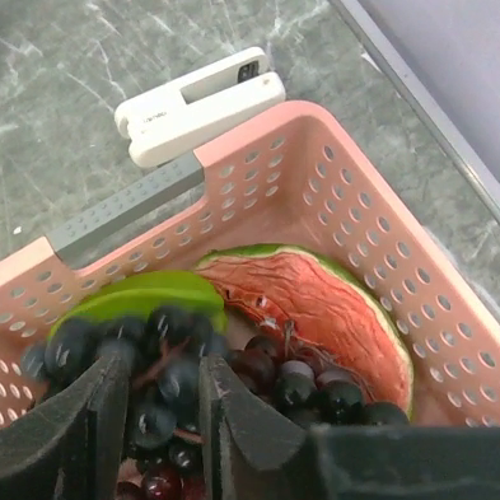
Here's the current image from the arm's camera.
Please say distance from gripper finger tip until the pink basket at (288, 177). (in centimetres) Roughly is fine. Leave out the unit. 17
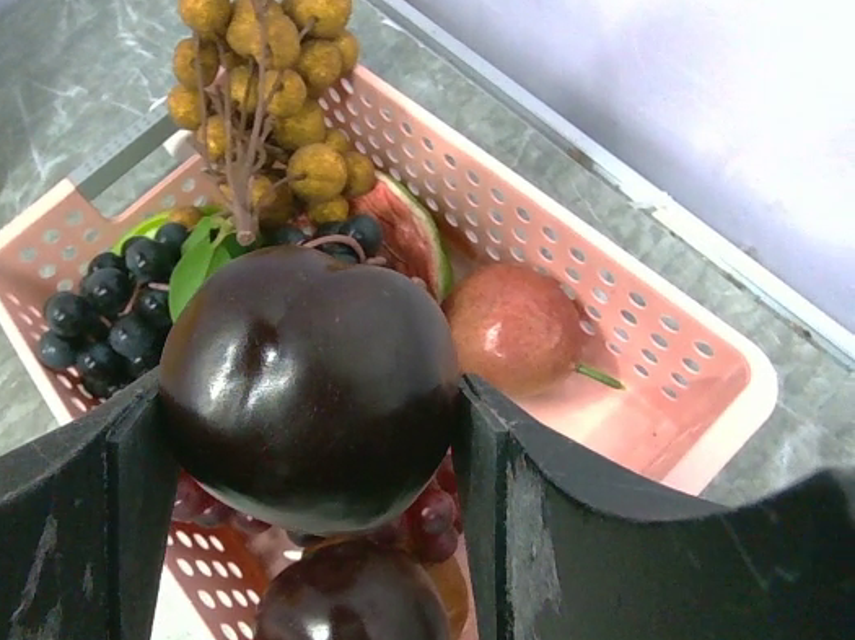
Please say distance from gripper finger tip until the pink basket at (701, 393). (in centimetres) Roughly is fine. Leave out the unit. 18
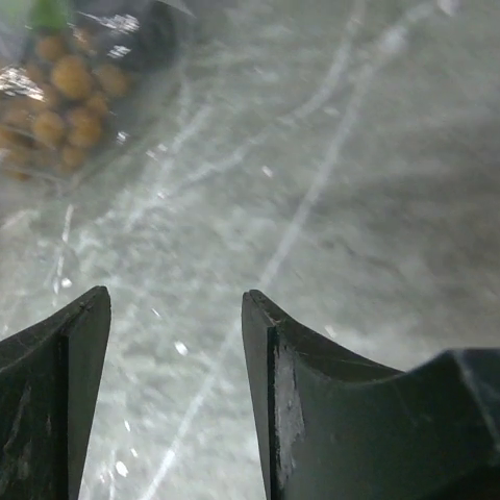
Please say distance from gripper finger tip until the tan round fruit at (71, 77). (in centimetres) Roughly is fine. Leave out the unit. 21
